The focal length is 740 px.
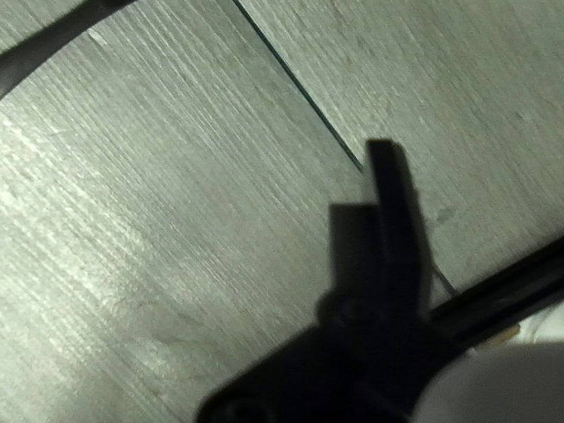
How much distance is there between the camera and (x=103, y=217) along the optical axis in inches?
15.27

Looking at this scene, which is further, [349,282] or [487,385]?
[349,282]

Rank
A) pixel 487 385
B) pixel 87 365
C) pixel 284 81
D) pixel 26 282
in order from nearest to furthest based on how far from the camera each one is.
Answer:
pixel 487 385 < pixel 284 81 < pixel 26 282 < pixel 87 365

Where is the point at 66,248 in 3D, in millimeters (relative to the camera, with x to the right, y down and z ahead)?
(-113, 19, 398)

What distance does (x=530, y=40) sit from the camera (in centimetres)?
33.7

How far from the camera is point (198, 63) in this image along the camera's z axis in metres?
0.35

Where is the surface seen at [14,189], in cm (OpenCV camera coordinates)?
(-13.4, -1.2, 38.1)

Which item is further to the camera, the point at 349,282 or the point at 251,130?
the point at 251,130

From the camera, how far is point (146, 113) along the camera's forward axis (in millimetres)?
359

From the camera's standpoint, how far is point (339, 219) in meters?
0.14

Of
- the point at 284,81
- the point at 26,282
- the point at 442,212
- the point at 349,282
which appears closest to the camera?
the point at 349,282

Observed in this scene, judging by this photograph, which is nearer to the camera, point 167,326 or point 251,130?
point 251,130

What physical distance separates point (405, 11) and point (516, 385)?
278 mm

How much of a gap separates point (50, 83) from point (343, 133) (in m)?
0.14

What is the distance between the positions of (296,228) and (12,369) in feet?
0.61

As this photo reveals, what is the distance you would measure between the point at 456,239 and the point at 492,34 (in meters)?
0.11

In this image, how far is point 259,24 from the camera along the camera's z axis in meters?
0.34

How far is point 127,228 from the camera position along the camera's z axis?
391 mm

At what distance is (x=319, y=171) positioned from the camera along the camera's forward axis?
37.2 cm

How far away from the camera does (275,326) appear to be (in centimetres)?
42.1

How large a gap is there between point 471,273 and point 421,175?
67mm

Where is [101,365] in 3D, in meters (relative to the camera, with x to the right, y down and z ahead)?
(-0.102, 0.087, 0.436)

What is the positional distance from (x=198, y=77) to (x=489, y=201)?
0.16m
